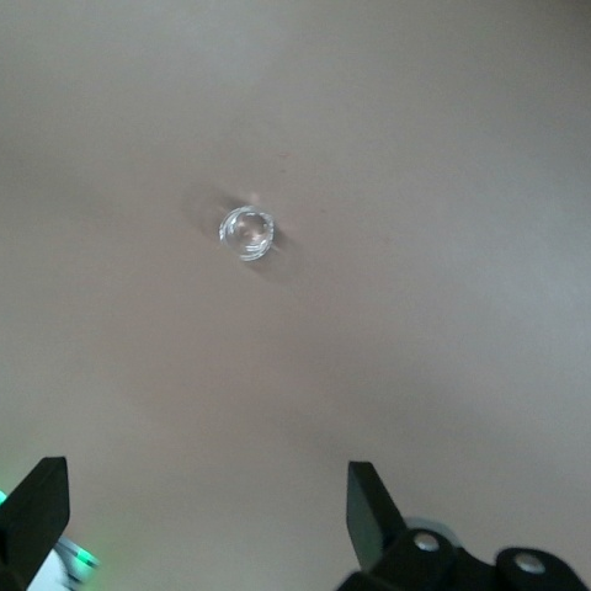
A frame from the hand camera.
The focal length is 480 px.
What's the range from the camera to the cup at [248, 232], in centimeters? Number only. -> 48.9
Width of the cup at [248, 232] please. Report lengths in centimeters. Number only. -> 5.5
